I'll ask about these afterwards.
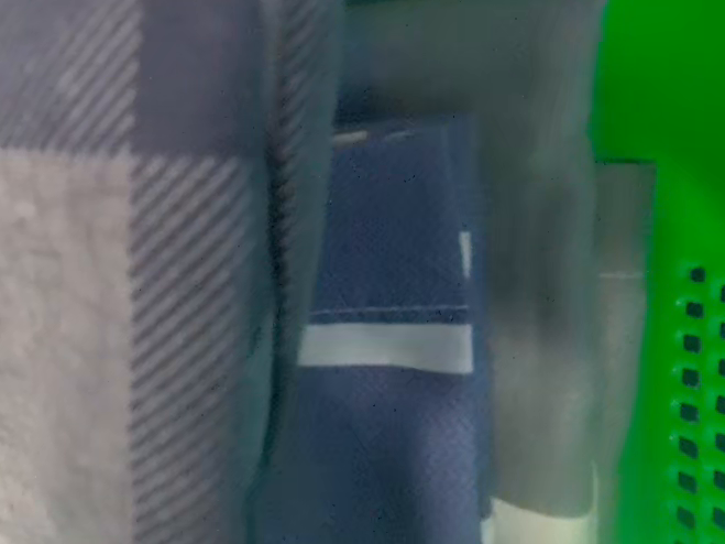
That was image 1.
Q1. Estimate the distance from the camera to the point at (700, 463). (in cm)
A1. Looks like 19.1 cm.

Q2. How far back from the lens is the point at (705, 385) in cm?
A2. 18.9 cm, roughly.

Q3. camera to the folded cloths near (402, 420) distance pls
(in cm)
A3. Around 13.9 cm.

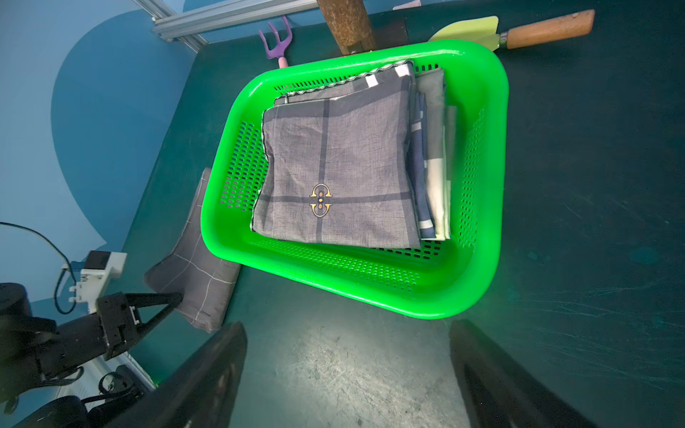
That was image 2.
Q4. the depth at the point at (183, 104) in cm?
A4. 64.1 cm, roughly.

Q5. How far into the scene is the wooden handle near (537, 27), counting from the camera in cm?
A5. 29.4 cm.

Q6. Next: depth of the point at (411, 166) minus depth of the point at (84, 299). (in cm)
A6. -8.4 cm.

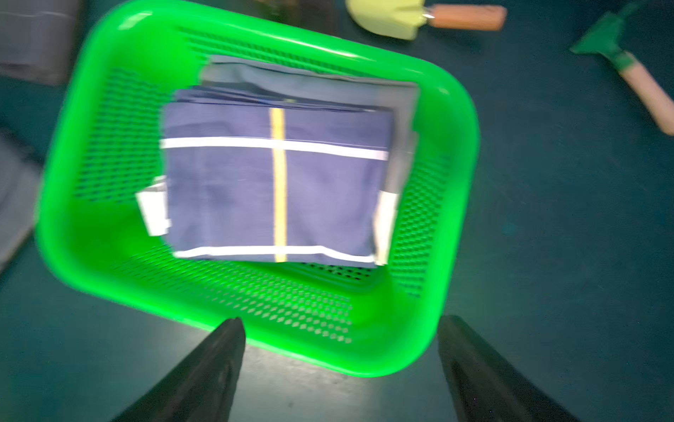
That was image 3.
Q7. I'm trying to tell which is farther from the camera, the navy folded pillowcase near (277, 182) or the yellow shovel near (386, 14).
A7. The yellow shovel, I'd say.

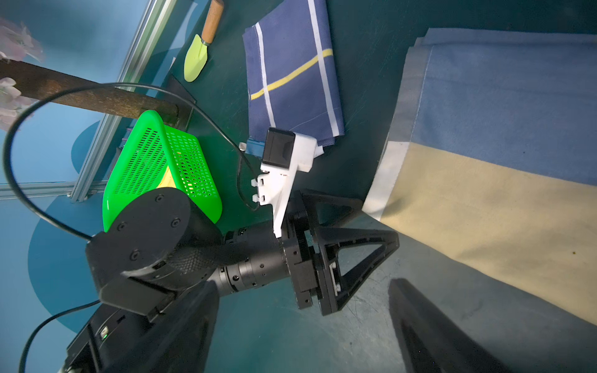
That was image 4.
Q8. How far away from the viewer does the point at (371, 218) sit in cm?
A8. Depth: 26.4 cm.

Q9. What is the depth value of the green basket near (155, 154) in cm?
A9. About 49.3 cm.

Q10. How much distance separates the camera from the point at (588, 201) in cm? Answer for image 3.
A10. That's 30.4 cm.

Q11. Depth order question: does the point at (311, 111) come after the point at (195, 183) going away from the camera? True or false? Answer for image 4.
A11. False.

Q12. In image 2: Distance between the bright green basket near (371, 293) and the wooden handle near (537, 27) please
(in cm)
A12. Close to 35.9 cm.

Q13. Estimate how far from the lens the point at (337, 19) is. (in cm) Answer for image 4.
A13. I'd estimate 28.7 cm.

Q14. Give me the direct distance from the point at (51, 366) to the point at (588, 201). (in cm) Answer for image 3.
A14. Estimated: 71.8 cm.

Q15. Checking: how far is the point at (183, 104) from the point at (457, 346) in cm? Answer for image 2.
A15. About 78.1 cm apart.

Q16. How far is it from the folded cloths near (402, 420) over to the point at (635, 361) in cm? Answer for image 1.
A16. approx 5.3 cm

